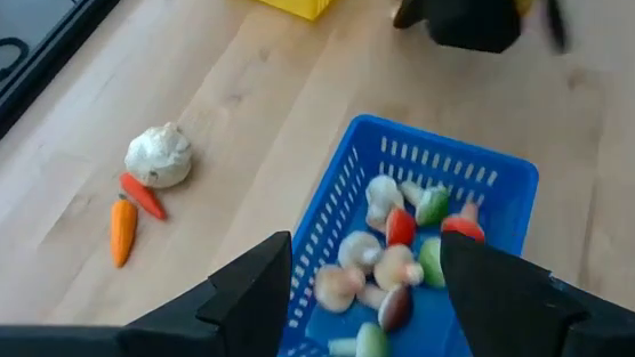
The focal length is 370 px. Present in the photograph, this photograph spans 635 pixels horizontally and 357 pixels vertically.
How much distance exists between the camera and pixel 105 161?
1.069 ft

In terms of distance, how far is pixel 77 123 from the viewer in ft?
1.15

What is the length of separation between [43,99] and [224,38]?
0.614 feet

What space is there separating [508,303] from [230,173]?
0.837 feet

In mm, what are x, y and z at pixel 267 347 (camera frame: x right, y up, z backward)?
(-11, -37, -81)

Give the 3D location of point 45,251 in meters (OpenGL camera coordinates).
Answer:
(-0.214, -0.058, -0.295)

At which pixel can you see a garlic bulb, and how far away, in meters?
(159, 153), 0.272 meters

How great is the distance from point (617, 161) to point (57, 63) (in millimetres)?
507

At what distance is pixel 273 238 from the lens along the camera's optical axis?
0.332 feet

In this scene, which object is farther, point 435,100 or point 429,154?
point 435,100

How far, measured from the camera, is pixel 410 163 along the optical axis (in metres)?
0.24

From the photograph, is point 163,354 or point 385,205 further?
point 385,205

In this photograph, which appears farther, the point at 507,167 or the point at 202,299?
the point at 507,167

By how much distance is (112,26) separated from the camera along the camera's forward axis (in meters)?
0.41

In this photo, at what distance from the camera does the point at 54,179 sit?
1.068 feet

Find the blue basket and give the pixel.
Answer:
(340,197)

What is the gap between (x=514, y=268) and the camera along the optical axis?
0.08 m

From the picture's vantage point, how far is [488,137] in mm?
278

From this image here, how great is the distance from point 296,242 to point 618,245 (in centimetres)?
20.7
